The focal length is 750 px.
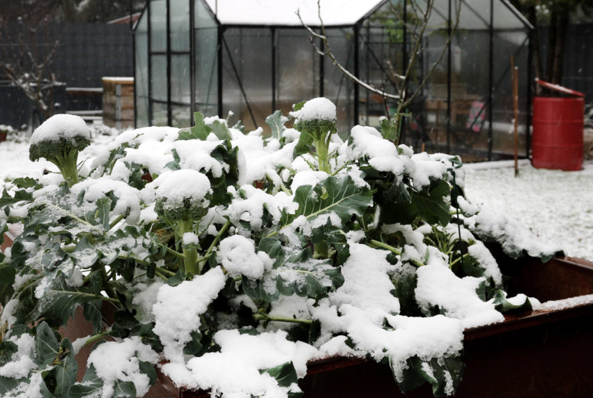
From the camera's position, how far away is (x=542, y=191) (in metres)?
8.92

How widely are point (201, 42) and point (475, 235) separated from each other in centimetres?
786

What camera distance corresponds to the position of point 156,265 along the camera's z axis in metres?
1.42

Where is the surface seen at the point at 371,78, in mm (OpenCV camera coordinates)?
(1009, -1619, 10072)

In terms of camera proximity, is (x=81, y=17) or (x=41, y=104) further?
(x=81, y=17)

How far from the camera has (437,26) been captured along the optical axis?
10474mm

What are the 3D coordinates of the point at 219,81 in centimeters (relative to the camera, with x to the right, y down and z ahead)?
(-93, -143, 908)

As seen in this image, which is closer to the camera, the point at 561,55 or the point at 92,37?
the point at 561,55

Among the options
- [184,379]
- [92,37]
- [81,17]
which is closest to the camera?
[184,379]

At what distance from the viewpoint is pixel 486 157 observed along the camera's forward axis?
36.7ft

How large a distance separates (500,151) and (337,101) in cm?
281

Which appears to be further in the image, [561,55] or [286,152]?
[561,55]

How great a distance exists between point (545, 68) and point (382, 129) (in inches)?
638

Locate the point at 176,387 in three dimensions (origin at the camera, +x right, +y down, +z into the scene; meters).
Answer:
(-0.19, 0.29, 1.15)

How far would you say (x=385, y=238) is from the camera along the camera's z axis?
5.83ft

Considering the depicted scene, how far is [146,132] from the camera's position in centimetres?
188

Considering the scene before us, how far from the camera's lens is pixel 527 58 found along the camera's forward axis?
1110 cm

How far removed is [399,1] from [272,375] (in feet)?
30.3

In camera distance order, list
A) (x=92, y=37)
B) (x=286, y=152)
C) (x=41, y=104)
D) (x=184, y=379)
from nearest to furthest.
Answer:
(x=184, y=379) < (x=286, y=152) < (x=41, y=104) < (x=92, y=37)

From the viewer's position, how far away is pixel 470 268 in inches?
73.4

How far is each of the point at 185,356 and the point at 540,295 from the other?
3.61 feet

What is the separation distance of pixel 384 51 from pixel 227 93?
7.41 feet

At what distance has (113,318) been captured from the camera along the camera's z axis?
1.50 meters
